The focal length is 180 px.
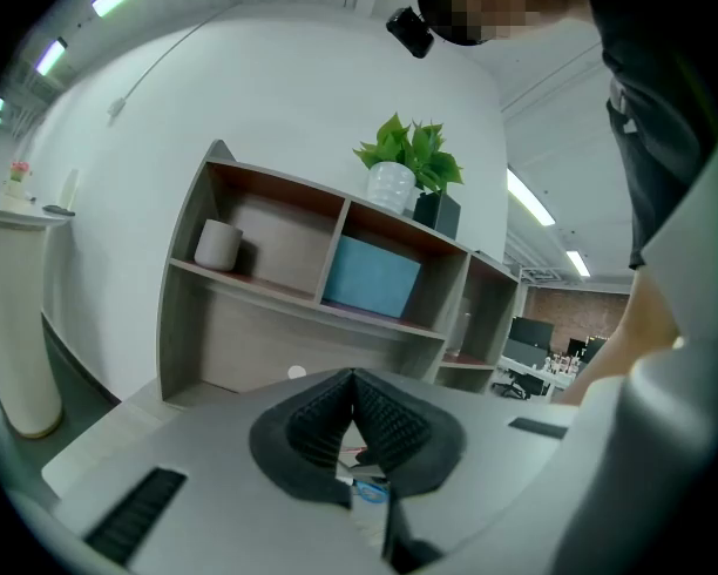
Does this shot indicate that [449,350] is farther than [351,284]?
Yes

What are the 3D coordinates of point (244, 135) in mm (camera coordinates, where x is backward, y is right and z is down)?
(-352, -324, -438)

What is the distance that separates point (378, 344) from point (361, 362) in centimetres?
6.9

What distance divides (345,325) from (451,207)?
0.403 metres

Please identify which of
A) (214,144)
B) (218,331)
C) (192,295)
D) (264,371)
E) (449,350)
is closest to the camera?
(214,144)

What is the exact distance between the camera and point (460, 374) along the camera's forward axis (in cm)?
55.2

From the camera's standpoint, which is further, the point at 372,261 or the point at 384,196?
the point at 372,261

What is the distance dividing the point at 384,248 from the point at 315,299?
0.818 ft

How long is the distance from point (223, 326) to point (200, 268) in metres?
0.202

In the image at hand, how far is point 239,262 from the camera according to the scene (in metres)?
0.390

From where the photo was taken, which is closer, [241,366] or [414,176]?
[414,176]

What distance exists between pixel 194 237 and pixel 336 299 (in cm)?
34.7

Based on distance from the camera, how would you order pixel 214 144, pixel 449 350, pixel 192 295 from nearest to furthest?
pixel 214 144 < pixel 192 295 < pixel 449 350

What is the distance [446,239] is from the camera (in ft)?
1.198

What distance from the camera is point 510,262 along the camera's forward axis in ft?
11.577

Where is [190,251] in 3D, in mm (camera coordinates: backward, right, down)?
(-282, -357, -75)

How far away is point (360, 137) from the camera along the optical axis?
1.401 feet

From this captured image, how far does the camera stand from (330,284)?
384 millimetres

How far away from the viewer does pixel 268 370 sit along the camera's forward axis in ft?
1.392

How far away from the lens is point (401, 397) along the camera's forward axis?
0.230 ft

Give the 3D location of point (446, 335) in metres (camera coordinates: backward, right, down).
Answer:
(-0.385, 0.204, 0.111)

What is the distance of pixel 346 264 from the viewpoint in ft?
1.240

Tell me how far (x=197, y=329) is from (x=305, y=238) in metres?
0.377
